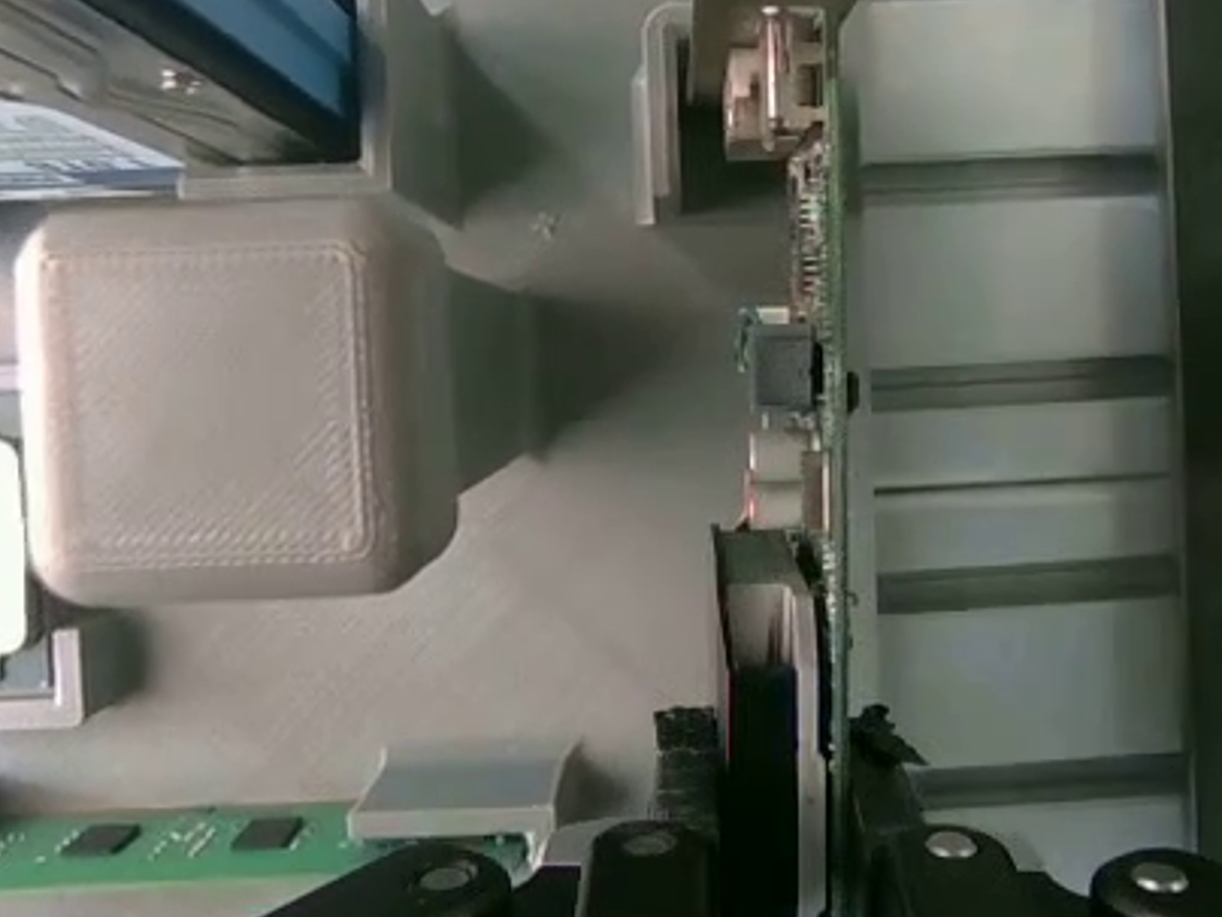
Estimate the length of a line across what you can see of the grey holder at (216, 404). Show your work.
Actual size: about 3.0 cm
Edges: (229, 202), (249, 601)
Size in the image = sqrt((249 - 229)^2 + (601 - 202)^2) = 400 px
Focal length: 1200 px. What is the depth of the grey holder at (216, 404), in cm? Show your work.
Depth = focal length * actual size / size in the image = 1200 * 3.0 / 400 = 9.0 cm
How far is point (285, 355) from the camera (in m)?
0.087
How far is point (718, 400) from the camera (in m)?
0.230
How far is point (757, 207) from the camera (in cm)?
22.7
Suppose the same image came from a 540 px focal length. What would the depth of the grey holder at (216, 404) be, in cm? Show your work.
Depth = focal length * actual size / size in the image = 540 * 3.0 / 400 = 4.0 cm
